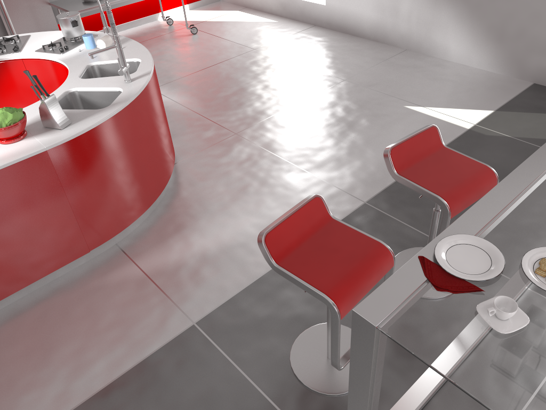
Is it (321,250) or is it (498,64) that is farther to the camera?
(498,64)

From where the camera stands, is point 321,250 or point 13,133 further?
point 13,133

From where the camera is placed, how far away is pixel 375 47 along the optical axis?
5.75m

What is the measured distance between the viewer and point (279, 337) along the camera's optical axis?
2.55 m

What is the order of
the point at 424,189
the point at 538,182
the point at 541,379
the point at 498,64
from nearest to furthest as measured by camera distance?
the point at 541,379 → the point at 538,182 → the point at 424,189 → the point at 498,64

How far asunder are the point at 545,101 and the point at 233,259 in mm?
3345

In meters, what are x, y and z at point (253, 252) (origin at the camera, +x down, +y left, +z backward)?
(0.31, 0.13, -3.09)

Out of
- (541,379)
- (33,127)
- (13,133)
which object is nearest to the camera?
(541,379)

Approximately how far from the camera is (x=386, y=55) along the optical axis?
551 centimetres

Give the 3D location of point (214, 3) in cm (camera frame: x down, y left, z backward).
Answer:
(-331, 97, -778)

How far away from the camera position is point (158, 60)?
5.94 metres

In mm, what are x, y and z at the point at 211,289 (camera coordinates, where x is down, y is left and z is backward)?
(509, 373, -2865)

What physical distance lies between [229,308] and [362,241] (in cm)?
105

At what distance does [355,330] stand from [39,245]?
2.13 meters

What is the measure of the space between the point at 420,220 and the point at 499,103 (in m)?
1.95

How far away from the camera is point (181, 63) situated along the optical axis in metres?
5.79

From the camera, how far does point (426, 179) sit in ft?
7.68

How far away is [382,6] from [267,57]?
1.47 meters

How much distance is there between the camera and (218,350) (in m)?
2.52

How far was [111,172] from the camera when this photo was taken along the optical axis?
297 cm

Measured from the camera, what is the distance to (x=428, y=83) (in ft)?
16.0

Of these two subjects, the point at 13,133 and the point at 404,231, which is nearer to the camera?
the point at 13,133

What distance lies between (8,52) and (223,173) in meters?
2.02
